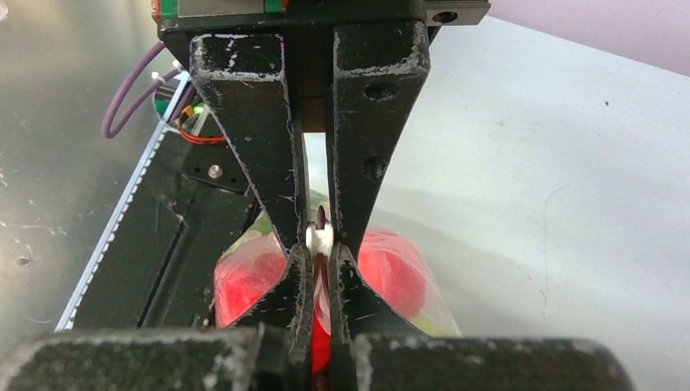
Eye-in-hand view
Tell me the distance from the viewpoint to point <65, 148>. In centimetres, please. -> 44.0
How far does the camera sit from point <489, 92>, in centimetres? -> 55.2
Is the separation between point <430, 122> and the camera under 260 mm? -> No.
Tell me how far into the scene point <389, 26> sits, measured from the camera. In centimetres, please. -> 9.5
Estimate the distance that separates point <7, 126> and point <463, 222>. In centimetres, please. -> 50.2
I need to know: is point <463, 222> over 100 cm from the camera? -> No.
